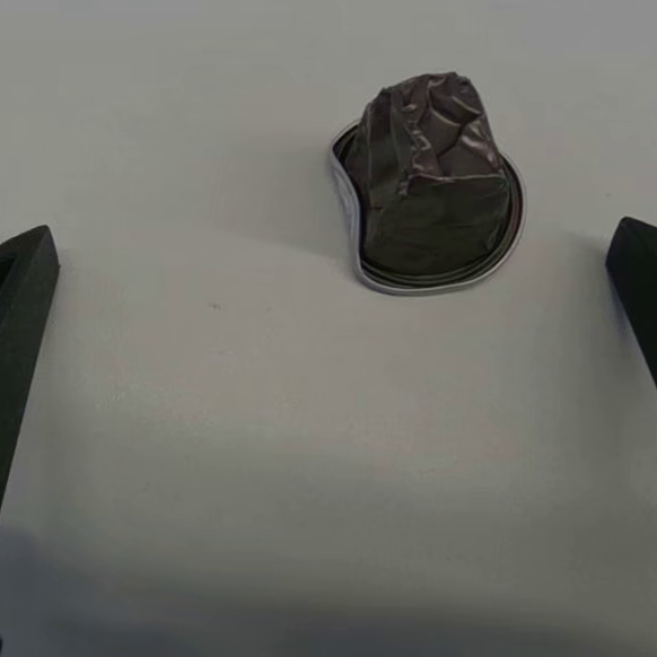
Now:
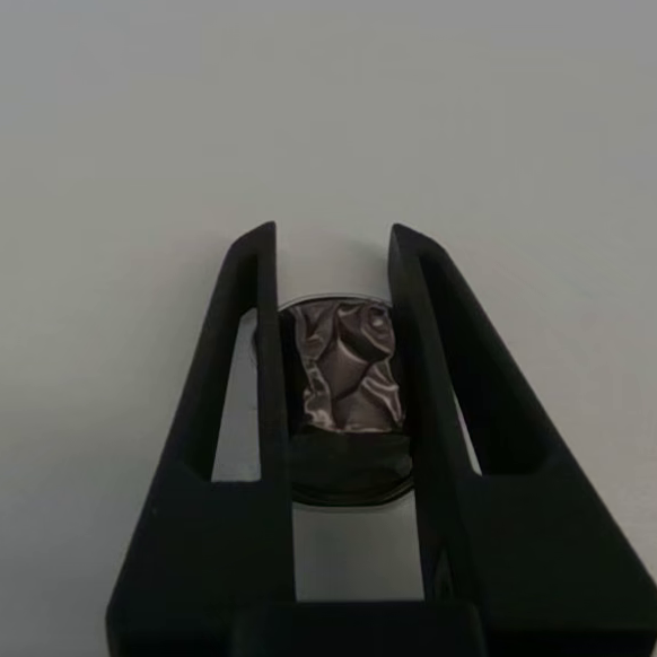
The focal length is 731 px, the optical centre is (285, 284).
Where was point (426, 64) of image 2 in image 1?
out of view
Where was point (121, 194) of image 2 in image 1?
[81, 123]
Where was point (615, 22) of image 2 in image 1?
out of view
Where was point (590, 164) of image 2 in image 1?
[530, 76]
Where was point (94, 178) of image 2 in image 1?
[55, 109]
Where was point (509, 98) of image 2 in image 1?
[451, 19]
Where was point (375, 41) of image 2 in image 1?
out of view
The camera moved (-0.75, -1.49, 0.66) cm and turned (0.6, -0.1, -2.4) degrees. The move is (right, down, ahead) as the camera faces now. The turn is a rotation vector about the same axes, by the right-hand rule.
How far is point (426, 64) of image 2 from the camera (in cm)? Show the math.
Match in image 1: out of view, so can't triangulate
Depth ≈ 14.7 cm
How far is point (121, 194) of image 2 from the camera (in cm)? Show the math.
Match in image 1: (81, 123)
Lens distortion: small
Corrected for the turn = (81, 123) rotated by (-0.6, 0.1, 2.4) degrees = (90, 123)
Shift in y = 123 − 194 = -71 px
Pixels from centre = 123 − 284 = -161 px
Depth = (focal length × move down − pixels from centre × move ahead) ÷ shift = (731 × (-1.49) − (-161) × 0.66) ÷ (-71) = (-1089.19 − (-106.26)) ÷ (-71) = -982.93 ÷ (-71) = 13.8 cm
